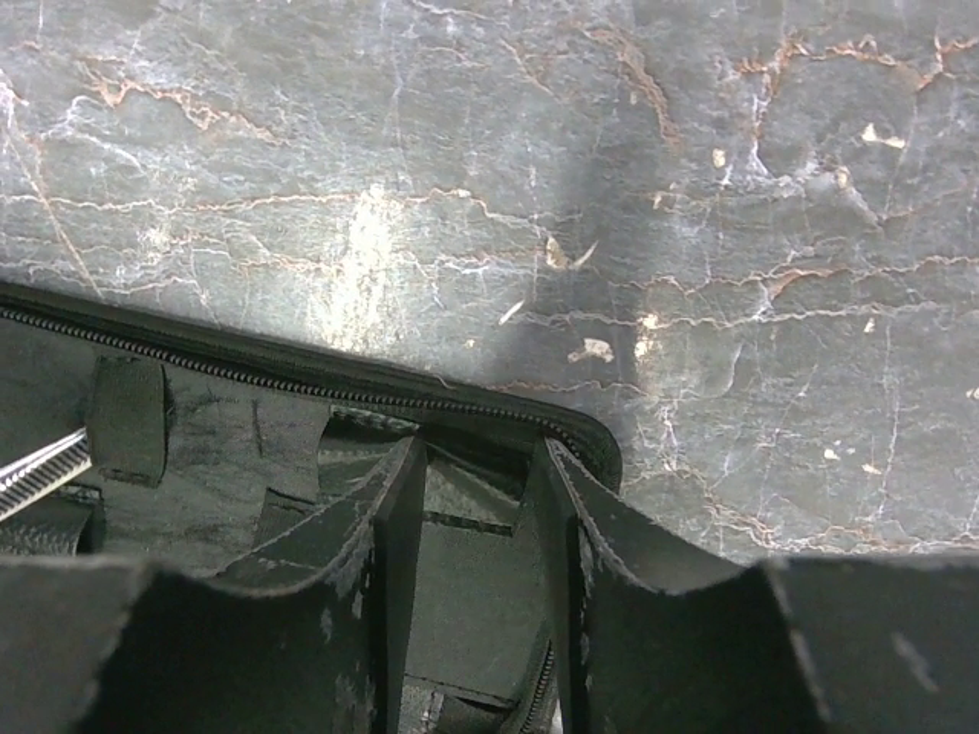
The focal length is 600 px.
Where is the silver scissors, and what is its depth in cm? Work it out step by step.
Position in the image: (35, 474)
Endpoints: (31, 455), (51, 491)
Span in the image = sqrt((51 - 31)**2 + (491 - 455)**2) = 41 px
True span ~ 1.1 cm
Depth = focal length * true span / span in the image = 600 * 1.1 / 41 = 16.1 cm
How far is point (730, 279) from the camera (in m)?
0.140
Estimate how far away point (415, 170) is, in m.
0.142
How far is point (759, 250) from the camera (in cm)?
13.8
